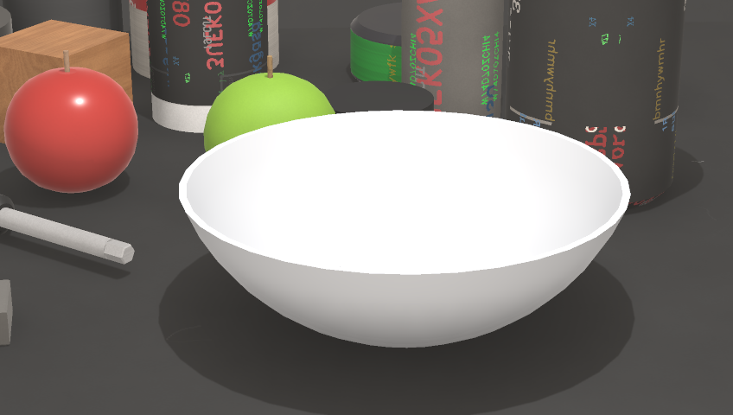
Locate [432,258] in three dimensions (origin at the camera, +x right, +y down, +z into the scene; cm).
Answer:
(2.8, 2.2, 69.7)

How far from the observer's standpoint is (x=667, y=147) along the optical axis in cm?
75.5

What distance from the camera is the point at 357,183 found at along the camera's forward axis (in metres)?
0.719

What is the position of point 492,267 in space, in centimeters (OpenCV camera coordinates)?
(4.4, 2.1, 56.8)

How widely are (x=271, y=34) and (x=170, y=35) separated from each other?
121mm

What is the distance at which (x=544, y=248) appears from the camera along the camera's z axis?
0.675 m

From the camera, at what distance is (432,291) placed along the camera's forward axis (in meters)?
0.570

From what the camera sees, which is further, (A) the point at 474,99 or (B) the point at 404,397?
(A) the point at 474,99

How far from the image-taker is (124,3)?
4.518 feet

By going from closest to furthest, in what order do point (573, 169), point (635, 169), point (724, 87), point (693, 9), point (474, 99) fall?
point (573, 169)
point (635, 169)
point (474, 99)
point (724, 87)
point (693, 9)

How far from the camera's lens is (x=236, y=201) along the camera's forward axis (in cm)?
68.1

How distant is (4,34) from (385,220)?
0.922 feet

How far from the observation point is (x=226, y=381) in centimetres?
60.2

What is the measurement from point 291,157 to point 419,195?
5.9 centimetres

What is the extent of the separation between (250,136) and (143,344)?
0.114 metres

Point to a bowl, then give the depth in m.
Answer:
(404,220), 0.714 m

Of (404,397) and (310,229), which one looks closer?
(404,397)

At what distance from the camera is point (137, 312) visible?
0.657 metres
